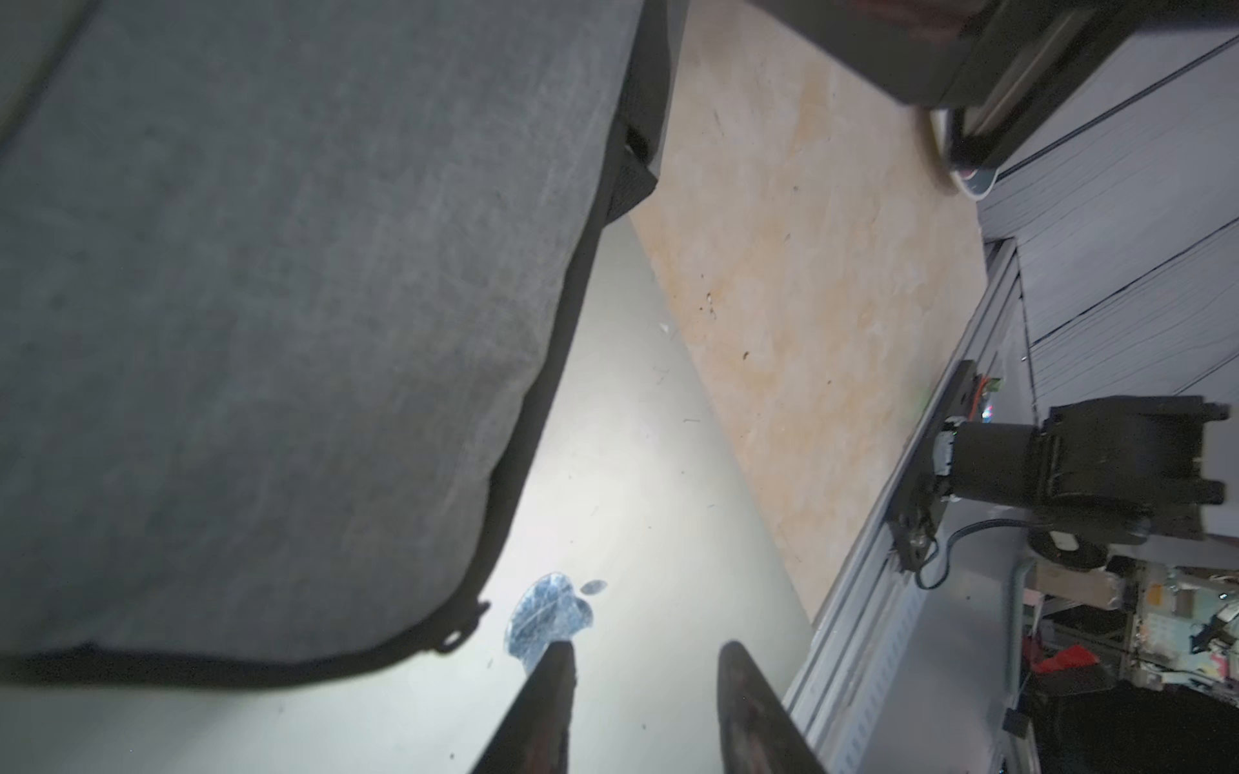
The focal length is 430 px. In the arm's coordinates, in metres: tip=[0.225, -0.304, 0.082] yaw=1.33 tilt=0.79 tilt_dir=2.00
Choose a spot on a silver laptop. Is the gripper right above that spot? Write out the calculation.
Silver laptop: pixel (603, 502)
Spot straight below the gripper: (524, 570)
Offset right in the image ≈ 0.030 m
Offset up in the image ≈ 0.016 m
Image right, in the arm's axes = (cos(yaw), sin(yaw)) = (cos(1.33), sin(1.33)) = (0.238, 0.971)
Image up, in the arm's axes = (-sin(yaw), cos(yaw)) = (-0.971, 0.238)
Move = offset right × image right + offset up × image up = 0.030 × (0.238, 0.971) + 0.016 × (-0.971, 0.238) = (-0.008, 0.033) m
Target = tip + move = (0.225, -0.304) + (-0.008, 0.033) = (0.217, -0.271) m
Distance to move = √((-0.008)² + 0.033²) = 0.034 m
Lined up (within 0.02 m)? 0.034 ≥ 0.02, so no
